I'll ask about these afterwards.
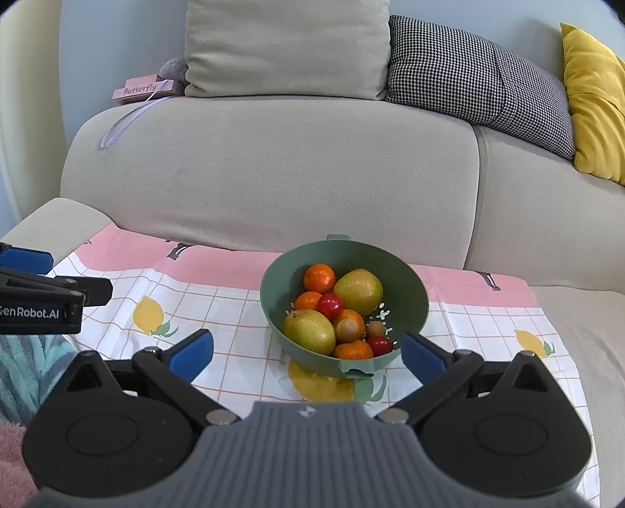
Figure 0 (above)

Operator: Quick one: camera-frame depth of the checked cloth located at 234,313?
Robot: 390 mm
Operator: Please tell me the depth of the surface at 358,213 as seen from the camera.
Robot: 498 mm
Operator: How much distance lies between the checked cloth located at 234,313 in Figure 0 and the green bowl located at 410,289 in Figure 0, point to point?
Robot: 236 mm
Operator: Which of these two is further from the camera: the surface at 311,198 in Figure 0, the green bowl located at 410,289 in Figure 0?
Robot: the surface at 311,198 in Figure 0
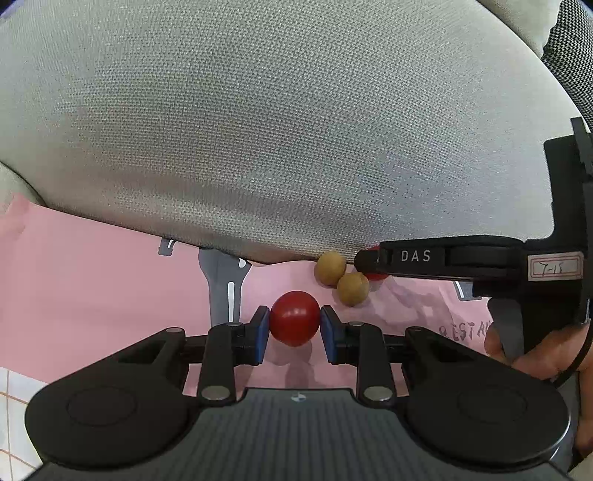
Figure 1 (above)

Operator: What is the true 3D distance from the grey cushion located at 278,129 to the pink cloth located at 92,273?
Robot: 167 mm
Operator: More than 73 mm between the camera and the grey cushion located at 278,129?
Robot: yes
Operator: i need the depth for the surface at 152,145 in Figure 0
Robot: 490 mm
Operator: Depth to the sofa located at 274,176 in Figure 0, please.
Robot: 489 mm
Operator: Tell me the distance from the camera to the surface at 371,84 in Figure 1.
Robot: 160 mm
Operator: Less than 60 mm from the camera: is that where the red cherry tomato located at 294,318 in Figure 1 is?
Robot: no
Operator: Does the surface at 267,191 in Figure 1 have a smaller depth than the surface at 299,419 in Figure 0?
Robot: no
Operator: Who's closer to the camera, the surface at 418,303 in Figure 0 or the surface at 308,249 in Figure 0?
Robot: the surface at 418,303 in Figure 0
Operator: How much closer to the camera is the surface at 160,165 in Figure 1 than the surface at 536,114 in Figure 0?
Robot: 238 mm
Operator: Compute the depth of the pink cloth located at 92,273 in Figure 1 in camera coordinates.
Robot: 158 mm
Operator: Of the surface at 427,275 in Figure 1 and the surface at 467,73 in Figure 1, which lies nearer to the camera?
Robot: the surface at 427,275 in Figure 1
